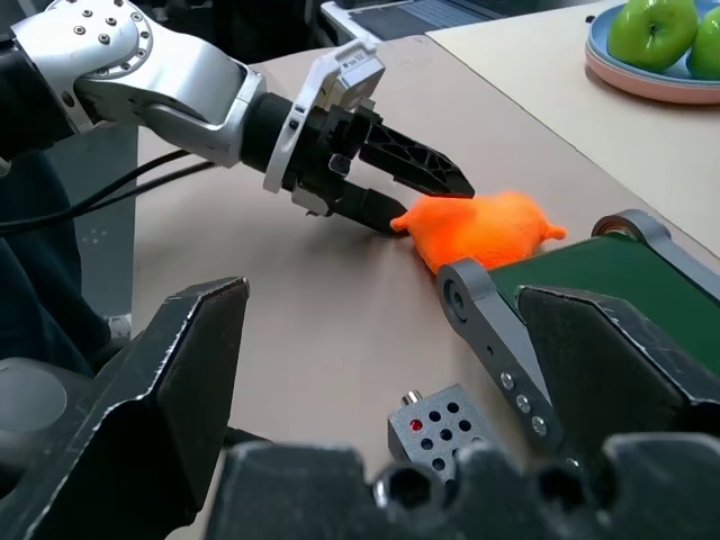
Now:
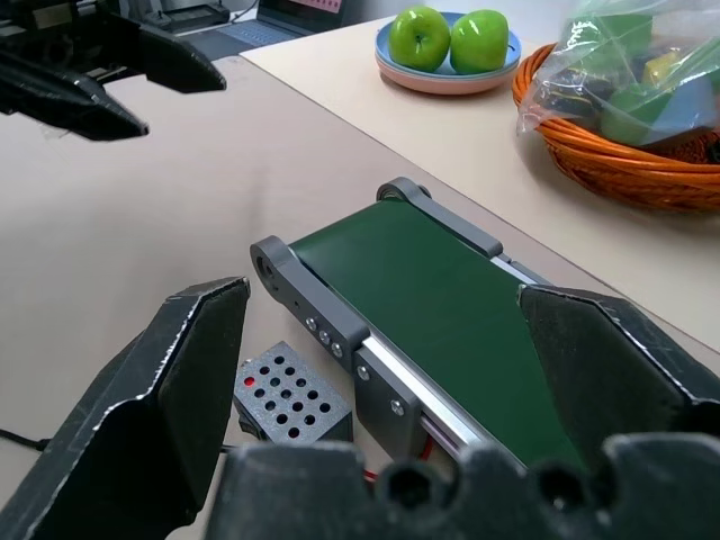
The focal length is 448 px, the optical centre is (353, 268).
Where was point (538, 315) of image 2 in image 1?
on the gripper
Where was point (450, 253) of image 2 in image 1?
[704, 328]
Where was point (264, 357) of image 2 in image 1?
[436, 399]
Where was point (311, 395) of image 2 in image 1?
hidden
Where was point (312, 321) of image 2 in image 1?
[508, 377]
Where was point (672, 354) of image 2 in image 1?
on the gripper
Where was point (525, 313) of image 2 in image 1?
on the gripper
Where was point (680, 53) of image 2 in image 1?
out of view
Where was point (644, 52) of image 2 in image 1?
out of view
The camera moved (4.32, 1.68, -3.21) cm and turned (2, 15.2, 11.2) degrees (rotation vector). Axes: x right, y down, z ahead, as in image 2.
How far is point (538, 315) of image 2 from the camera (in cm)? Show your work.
Match in image 1: it moves with the camera, so can't triangulate
Depth ≈ 9.3 cm
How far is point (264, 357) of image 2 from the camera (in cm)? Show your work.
Match in image 1: (436, 399)
Lens distortion: small
With the camera's turn undone = (436, 399) rotated by (-2, -15.2, -11.2) degrees = (342, 406)
Disparity in x = 342 − 264 = 78 px
Pixels from centre = 342 − 353 = -11 px
Depth = (focal length × move right − pixels from centre × move ahead) ÷ disparity = (448 × 4.32 − (-11) × (-3.21)) ÷ 78 = (1935.36 − 35.31) ÷ 78 = 1900.05 ÷ 78 = 24.4 cm
